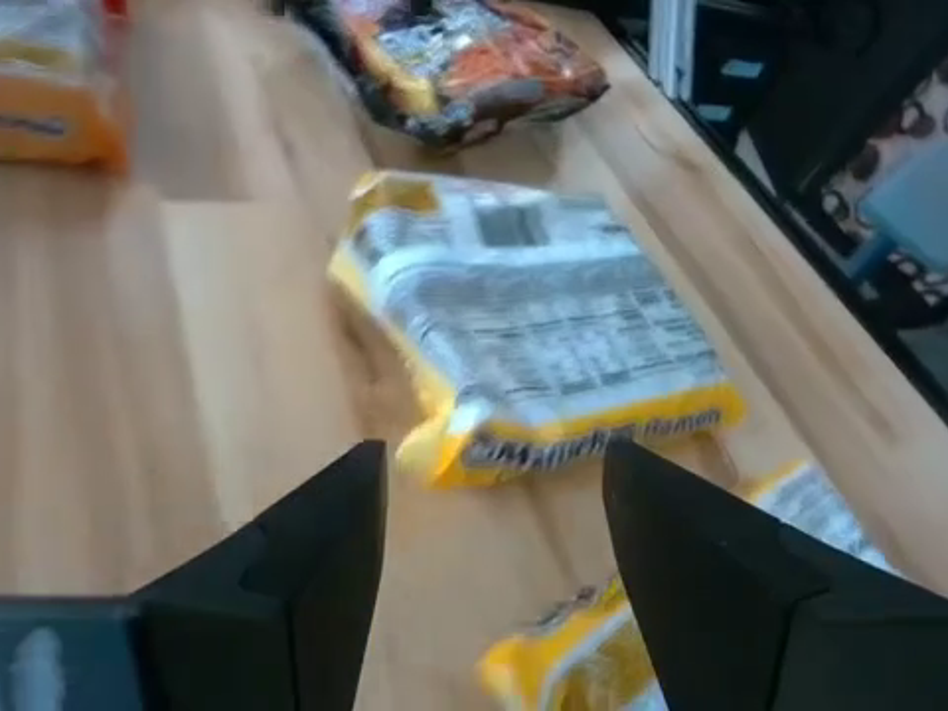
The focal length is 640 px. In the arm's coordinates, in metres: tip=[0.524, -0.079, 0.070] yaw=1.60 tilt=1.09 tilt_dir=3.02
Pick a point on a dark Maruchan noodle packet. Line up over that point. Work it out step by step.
Dark Maruchan noodle packet: at (463, 68)
Spot straight below the gripper: (406, 621)
Error right in the image ~ 0.005 m
Error up in the image ~ 0.220 m
Image right, in the arm's axes = (cos(yaw), sin(yaw)) = (cos(1.60), sin(1.60)) = (-0.029, 1.000)
Image up, in the arm's axes = (-sin(yaw), cos(yaw)) = (-1.000, -0.029)
Move = error right * image right + error up * image up = 0.005 * (-0.029, 1.000) + 0.220 * (-1.000, -0.029) = (-0.220, -0.001) m
Goal = tip + move = (0.524, -0.079) + (-0.220, -0.001) = (0.304, -0.080) m
Distance to move = sqrt((-0.220)**2 + (-0.001)**2) = 0.220 m
Already lined up (within 0.02 m)? 0.220 >= 0.02, so no
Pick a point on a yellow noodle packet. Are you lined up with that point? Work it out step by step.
Yellow noodle packet: at (514, 293)
Spot straight below the gripper: (406, 621)
Error right in the image ~ 0.024 m
Error up in the image ~ 0.093 m
Image right, in the arm's axes = (cos(yaw), sin(yaw)) = (cos(1.60), sin(1.60)) = (-0.029, 1.000)
Image up, in the arm's axes = (-sin(yaw), cos(yaw)) = (-1.000, -0.029)
Move = error right * image right + error up * image up = 0.024 * (-0.029, 1.000) + 0.093 * (-1.000, -0.029) = (-0.094, 0.021) m
Goal = tip + move = (0.524, -0.079) + (-0.094, 0.021) = (0.430, -0.058) m
Distance to move = sqrt((-0.094)**2 + 0.021**2) = 0.096 m
Lined up (within 0.02 m)? 0.096 >= 0.02, so no
